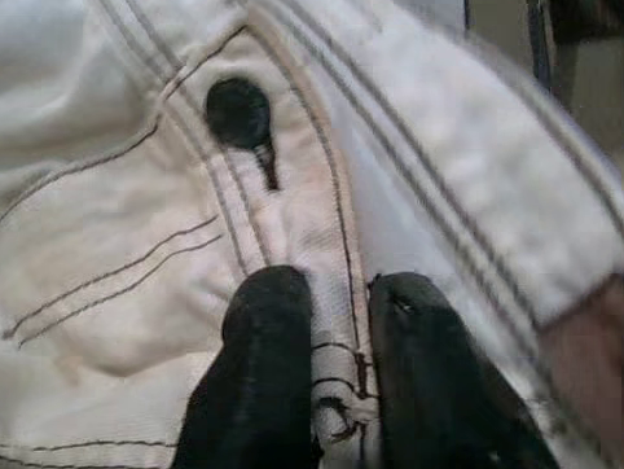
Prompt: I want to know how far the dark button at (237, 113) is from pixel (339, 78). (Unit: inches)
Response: It comes to 0.9 inches.

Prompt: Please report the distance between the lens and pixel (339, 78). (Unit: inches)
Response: Approximately 4.6 inches.

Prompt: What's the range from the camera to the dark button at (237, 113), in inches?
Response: It's about 4.5 inches away.

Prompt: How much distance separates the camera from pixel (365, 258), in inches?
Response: The camera is 3.9 inches from pixel (365, 258).

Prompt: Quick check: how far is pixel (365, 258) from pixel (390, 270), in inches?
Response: Somewhere around 0.2 inches.

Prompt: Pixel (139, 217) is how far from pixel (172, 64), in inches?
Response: ~1.5 inches

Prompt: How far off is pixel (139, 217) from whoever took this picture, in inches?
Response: Approximately 5.0 inches.

